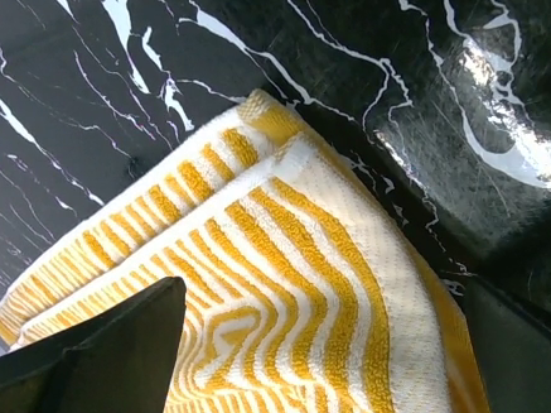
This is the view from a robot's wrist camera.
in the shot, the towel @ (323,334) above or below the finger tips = below
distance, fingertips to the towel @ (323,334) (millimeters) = 25
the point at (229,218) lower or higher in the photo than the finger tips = higher
